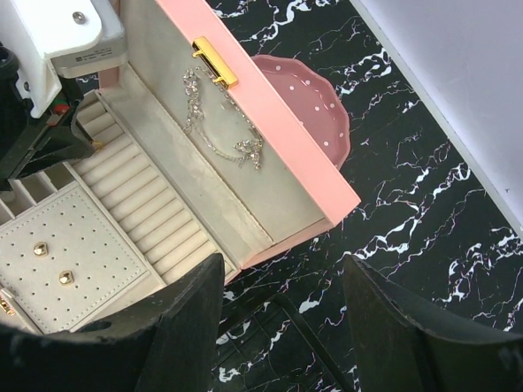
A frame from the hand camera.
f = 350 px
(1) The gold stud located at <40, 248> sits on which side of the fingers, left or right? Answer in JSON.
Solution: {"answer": "left"}
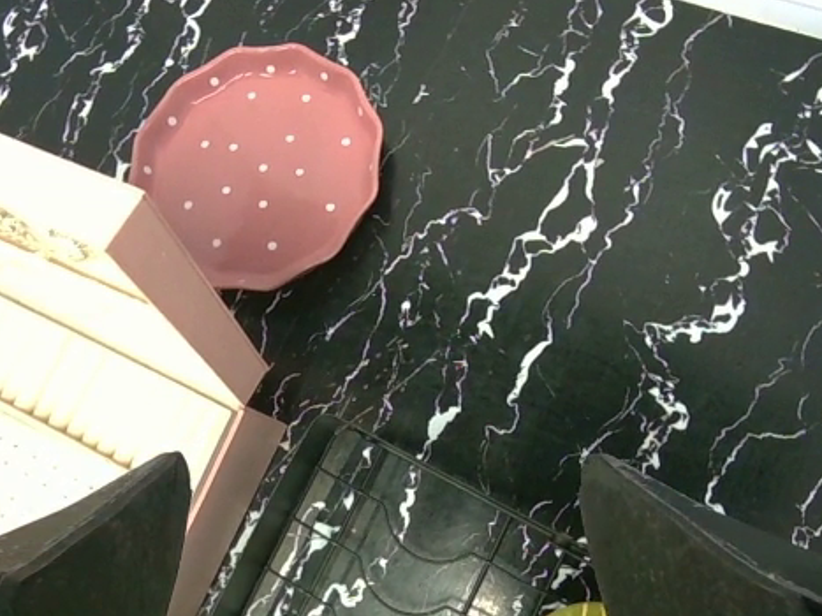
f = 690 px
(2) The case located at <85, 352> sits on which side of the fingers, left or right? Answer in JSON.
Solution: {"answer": "left"}
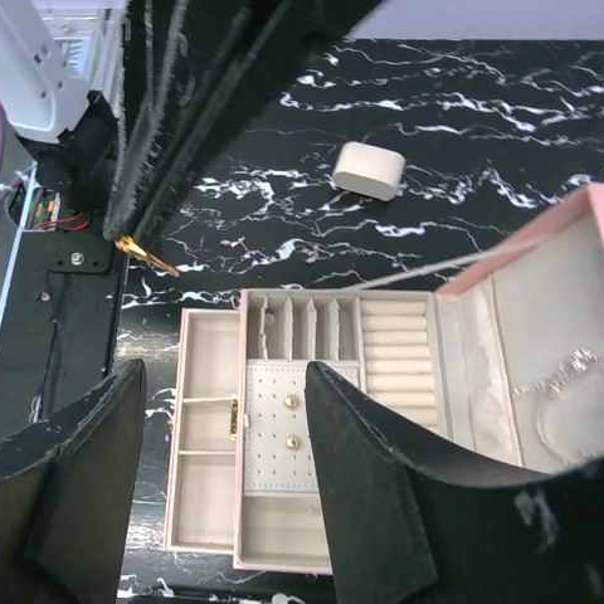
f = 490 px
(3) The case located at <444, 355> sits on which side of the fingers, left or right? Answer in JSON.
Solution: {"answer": "right"}
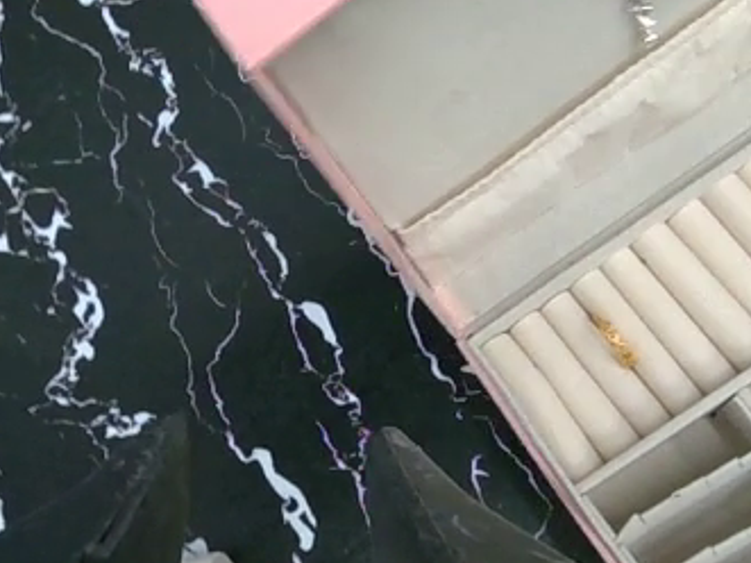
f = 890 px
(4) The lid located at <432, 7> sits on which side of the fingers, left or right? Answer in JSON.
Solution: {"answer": "right"}
